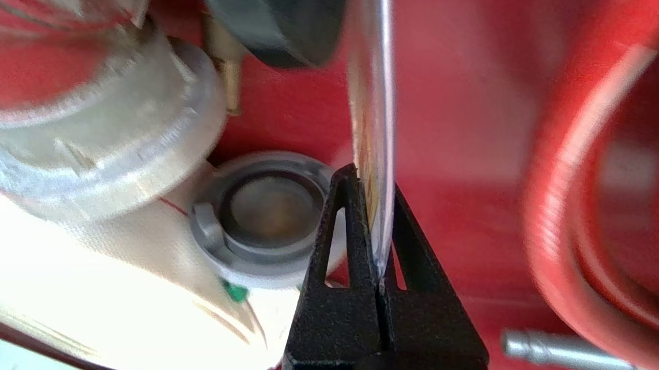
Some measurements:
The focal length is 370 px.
Tell me whether the spot at pixel (x=142, y=125) is closer to the camera than the spot at pixel (x=533, y=53). Format: JSON
Answer:
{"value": true}
Give the depth of the spot at pixel (x=494, y=83) relative to the camera. Report lengths in m. Format: JSON
Answer:
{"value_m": 0.221}
Tell me how much more distant the spot at pixel (x=488, y=18) is than the spot at pixel (x=573, y=249). Report lengths in m. Format: JSON
Answer:
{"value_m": 0.025}
How far is the spot at pixel (x=109, y=129) from me, looking through this camera? Report lengths in m. Format: JSON
Answer:
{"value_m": 0.141}
